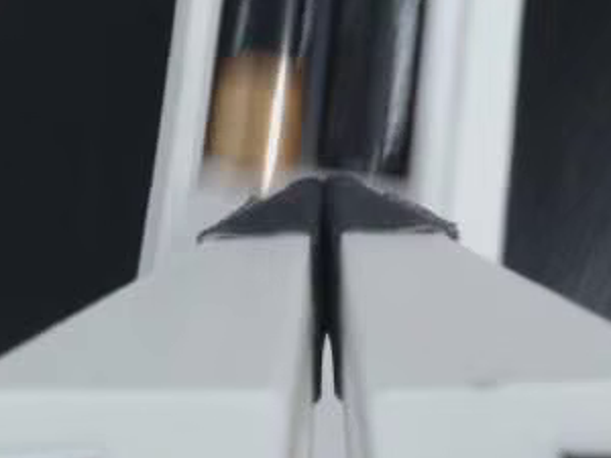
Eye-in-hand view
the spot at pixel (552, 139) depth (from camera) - 21.7 centimeters
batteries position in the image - (322, 33)
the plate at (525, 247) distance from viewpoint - not in frame
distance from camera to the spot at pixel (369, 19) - 19.7 centimeters
